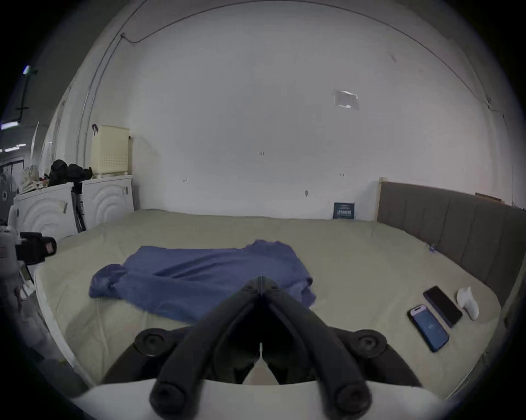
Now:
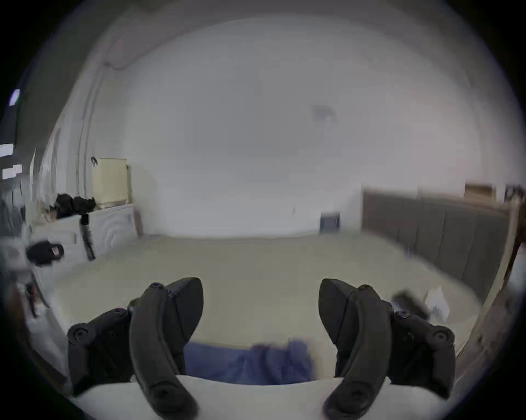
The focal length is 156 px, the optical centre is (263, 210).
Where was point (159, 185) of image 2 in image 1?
[161, 157]
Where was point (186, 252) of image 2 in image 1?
[183, 229]
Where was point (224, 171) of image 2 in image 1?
[233, 143]
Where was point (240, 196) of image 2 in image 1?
[249, 172]
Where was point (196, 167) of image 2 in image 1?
[203, 138]
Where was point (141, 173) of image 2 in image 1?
[144, 143]
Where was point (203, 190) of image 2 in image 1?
[208, 163]
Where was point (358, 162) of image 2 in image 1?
[377, 151]
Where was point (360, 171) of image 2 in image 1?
[379, 161]
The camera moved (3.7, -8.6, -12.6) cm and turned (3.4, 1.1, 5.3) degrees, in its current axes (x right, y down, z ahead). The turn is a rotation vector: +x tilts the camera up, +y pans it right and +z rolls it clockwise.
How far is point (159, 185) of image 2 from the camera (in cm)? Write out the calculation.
In image 1: (161, 157)
Lens distortion: too large to triangulate
Depth ≈ 131.6 cm
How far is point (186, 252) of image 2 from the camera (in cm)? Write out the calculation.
In image 1: (183, 229)
Lens distortion: too large to triangulate
Depth ≈ 106.1 cm
